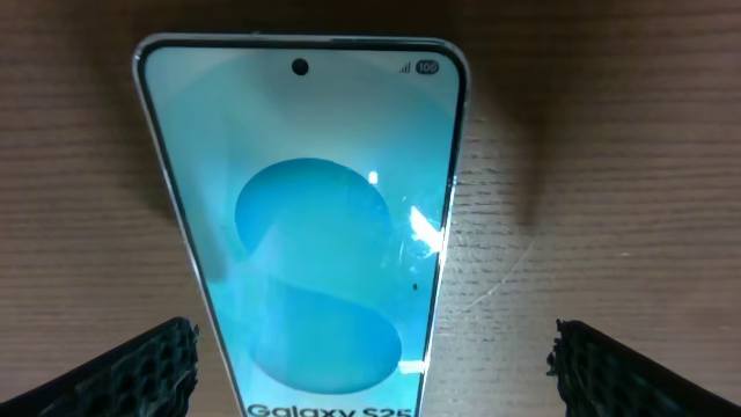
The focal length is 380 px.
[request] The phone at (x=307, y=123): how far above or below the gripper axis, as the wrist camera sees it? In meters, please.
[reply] 0.053 metres up
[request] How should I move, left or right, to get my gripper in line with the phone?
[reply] left
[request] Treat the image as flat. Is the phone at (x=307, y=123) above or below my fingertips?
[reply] above
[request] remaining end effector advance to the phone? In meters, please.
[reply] 0.012 metres
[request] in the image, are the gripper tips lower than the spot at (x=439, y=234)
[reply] yes
